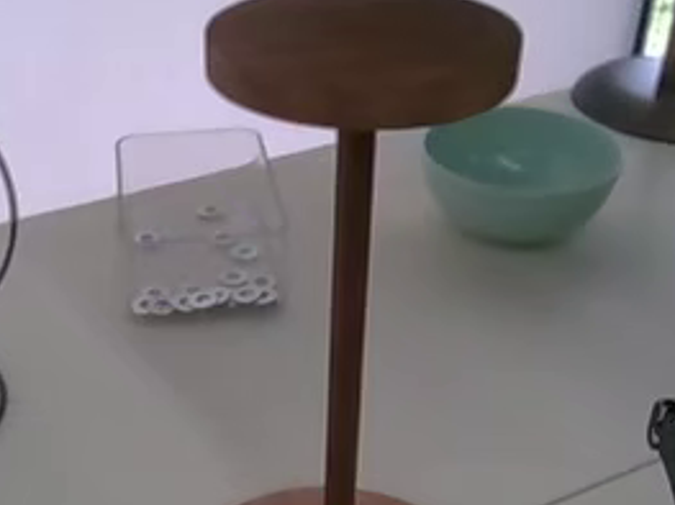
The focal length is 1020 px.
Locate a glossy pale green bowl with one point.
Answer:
(519, 175)

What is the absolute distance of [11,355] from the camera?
0.55 m

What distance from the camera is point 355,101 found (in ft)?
0.82

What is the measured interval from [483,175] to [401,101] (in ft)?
1.57

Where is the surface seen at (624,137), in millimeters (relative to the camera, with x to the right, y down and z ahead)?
(219, -87, 823)

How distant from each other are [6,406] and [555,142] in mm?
414

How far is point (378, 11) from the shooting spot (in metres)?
0.29

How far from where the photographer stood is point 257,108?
0.26 metres

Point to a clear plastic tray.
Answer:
(193, 221)

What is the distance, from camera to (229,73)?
0.858 feet

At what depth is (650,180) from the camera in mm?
766

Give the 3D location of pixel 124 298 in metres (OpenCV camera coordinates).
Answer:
(-0.129, 0.028, 0.607)

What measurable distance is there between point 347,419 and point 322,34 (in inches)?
5.20

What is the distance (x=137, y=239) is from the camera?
63.8cm

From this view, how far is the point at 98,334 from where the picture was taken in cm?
57.5
